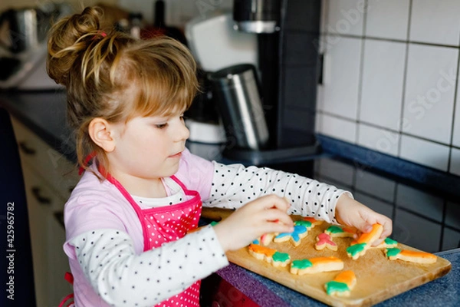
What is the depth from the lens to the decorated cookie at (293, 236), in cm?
88.5
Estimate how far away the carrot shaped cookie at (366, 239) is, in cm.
83.2
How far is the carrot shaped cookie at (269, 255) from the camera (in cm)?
82.7
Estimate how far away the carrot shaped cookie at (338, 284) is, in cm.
72.8
